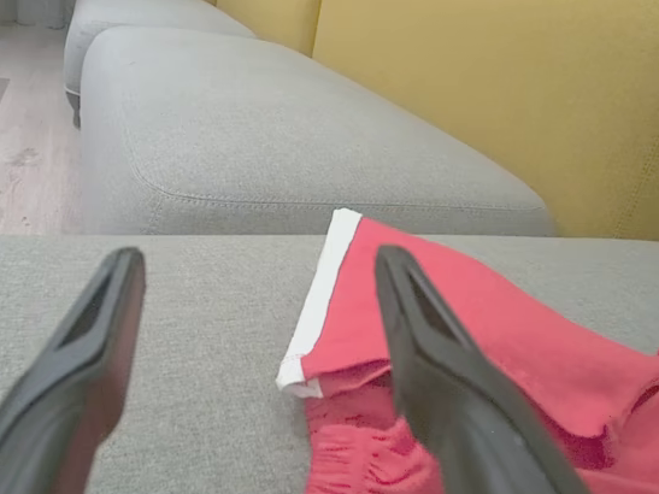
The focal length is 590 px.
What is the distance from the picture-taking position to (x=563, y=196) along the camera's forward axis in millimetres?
843

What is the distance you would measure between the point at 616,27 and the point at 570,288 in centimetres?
49.5

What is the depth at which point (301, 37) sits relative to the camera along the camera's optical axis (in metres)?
1.68

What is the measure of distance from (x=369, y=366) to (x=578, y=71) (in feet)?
2.39

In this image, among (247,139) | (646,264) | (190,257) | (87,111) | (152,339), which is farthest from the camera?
(87,111)

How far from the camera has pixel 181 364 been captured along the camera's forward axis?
271 mm

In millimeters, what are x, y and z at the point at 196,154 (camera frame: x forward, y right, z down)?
(637, -147, -102)

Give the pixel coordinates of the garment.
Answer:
(569, 434)

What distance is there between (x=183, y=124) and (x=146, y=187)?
144 millimetres

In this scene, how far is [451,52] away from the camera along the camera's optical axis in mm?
1076

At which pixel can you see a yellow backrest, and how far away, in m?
[569, 74], 0.841 m

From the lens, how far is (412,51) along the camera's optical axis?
1193 millimetres

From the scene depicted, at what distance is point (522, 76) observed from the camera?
916mm

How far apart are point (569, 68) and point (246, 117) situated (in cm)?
45.2

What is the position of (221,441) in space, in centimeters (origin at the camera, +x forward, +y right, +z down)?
(23.5, -4.3, 7.8)

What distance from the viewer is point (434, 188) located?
71.7cm

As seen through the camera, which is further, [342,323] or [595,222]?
[595,222]

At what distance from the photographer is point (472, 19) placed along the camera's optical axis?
1.03m
